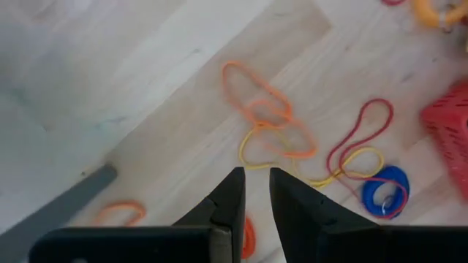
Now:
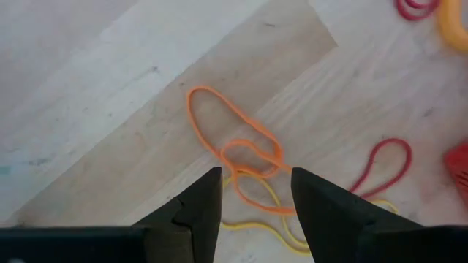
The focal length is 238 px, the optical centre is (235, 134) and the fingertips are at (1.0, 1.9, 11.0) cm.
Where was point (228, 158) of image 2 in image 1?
[252, 115]
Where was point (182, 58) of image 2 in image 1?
[217, 42]
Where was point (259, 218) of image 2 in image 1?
[275, 160]
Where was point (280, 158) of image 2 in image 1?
[290, 114]
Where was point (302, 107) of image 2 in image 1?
[307, 75]
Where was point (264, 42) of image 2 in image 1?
[276, 28]
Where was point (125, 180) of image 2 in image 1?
[178, 133]
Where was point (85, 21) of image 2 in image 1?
[149, 16]
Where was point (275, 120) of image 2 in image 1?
[286, 85]
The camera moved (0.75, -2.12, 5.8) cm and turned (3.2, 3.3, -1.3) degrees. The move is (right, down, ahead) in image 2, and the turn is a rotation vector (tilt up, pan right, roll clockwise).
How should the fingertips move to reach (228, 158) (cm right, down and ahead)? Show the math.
Same point in image 1: (252, 115)
Lens distortion: small
Without the rotation = (252, 115) rotated by (-3.2, -3.3, 1.3) degrees = (239, 129)
Shift in y = 129 - 158 = -29 px
Pixels from centre = 129 - 134 = -5 px
Depth = (focal length * move down - pixels from centre * move ahead) / shift = (238 * (-2.12) - (-5) * 5.8) / (-29) = (-504.56 - (-29)) / (-29) = -475.56 / (-29) = 16.4 cm
Right of the camera = (x - centre x) * depth / focal length = (228 - 235) * 16.4 / 238 = -0.5 cm
Down from the camera = (y - centre y) * depth / focal length = (158 - 134) * 16.4 / 238 = 1.7 cm
From the fingertips = (right, down, depth) - fingertips = (-0.5, 1.7, 16.4) - (1.0, 1.9, 11.0) = (-1.5, -0.2, 5.4) cm
Between the fingers? no
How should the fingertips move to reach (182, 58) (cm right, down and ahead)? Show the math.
Same point in image 1: (217, 42)
Lens distortion: small
Without the rotation = (217, 42) rotated by (-3.2, -3.3, 1.3) degrees = (206, 56)
Shift in x = 206 - 182 = 24 px
Pixels from centre = 206 - 235 = -29 px
Depth = (focal length * move right - pixels from centre * move ahead) / shift = (238 * 0.75 - (-29) * 5.8) / 24 = (178.5 - (-168.2)) / 24 = 346.7 / 24 = 14.4 cm
Right of the camera = (x - centre x) * depth / focal length = (182 - 235) * 14.4 / 238 = -3.2 cm
Down from the camera = (y - centre y) * depth / focal length = (58 - 134) * 14.4 / 238 = -4.6 cm
From the fingertips = (right, down, depth) - fingertips = (-3.2, -4.6, 14.4) - (1.0, 1.9, 11.0) = (-4.2, -6.5, 3.4) cm
Between the fingers? no
